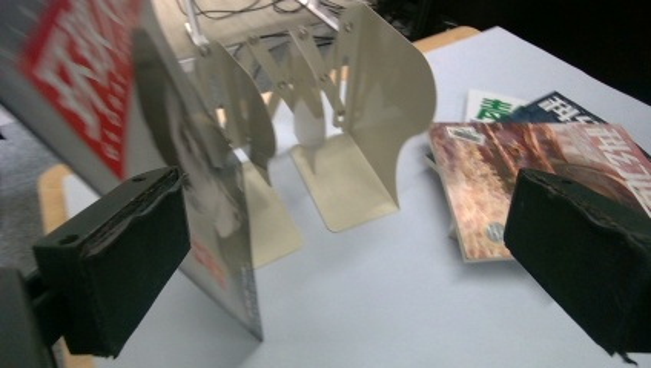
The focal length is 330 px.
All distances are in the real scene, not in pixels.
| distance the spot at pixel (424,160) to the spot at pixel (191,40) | 181.1 centimetres. |
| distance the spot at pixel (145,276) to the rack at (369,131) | 34.5 centimetres. |
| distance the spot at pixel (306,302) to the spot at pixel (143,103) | 21.8 centimetres. |
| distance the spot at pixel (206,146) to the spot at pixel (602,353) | 39.0 centimetres. |
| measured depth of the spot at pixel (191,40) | 182.4 centimetres. |
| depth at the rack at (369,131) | 39.3 centimetres. |
